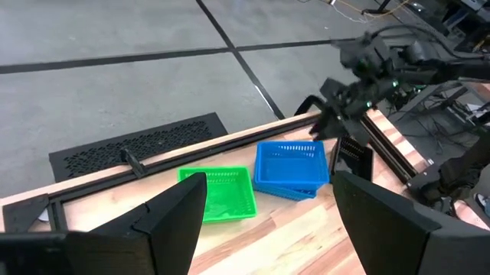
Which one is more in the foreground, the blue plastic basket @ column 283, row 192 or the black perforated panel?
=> The blue plastic basket
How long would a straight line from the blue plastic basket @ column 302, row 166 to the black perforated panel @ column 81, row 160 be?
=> 68.4 centimetres
